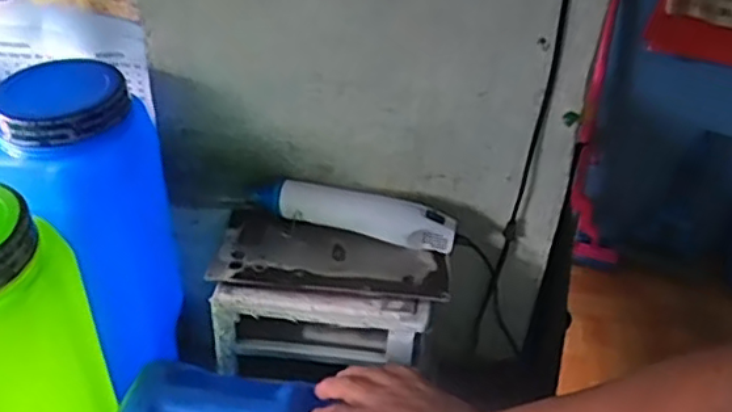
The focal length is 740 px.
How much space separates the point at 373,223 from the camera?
797mm

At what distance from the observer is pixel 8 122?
26.52 inches

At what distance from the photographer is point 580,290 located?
215.7 centimetres

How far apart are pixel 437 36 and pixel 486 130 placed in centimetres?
11.9

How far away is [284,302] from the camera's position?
74.3 centimetres

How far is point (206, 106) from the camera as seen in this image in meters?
0.788

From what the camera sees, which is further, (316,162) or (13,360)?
(316,162)

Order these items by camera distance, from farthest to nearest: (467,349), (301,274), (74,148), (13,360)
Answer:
(467,349) → (301,274) → (74,148) → (13,360)

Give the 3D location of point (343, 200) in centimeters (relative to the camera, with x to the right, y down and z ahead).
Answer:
(-2.5, -0.6, 79.2)

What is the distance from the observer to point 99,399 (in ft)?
2.235

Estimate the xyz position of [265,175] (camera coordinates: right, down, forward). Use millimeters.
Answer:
(-112, -34, 825)

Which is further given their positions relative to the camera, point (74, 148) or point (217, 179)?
point (217, 179)

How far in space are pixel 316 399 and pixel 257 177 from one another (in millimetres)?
274

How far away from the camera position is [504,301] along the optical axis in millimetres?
890

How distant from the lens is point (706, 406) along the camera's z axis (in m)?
0.438

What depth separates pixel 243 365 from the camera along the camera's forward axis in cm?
78.5

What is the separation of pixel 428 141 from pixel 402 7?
6.04 inches

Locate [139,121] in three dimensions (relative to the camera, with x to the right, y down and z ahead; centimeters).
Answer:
(-23.7, -8.9, 77.5)

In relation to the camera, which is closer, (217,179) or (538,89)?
(538,89)

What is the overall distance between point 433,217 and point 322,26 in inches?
8.97

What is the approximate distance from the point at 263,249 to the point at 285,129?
13.1 cm

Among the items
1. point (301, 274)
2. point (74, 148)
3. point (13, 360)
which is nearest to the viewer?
point (13, 360)

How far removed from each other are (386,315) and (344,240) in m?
0.110
